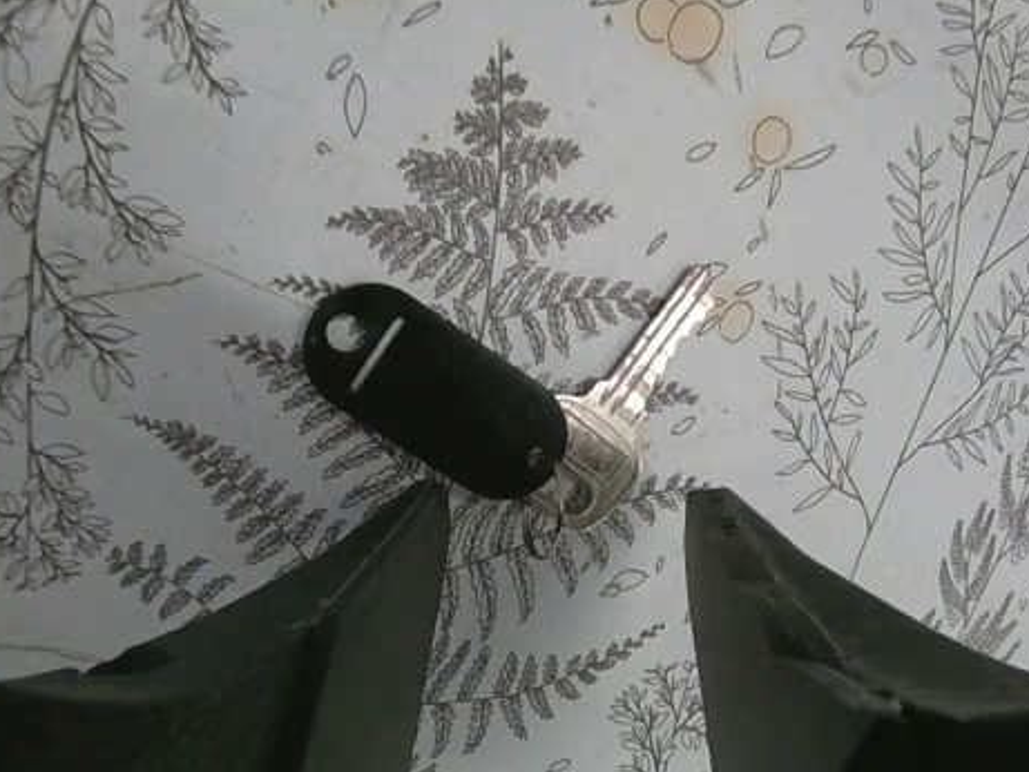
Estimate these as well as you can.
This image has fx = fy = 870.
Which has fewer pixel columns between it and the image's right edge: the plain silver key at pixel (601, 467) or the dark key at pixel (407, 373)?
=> The plain silver key.
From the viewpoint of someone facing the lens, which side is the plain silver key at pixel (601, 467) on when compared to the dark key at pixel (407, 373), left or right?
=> Left.
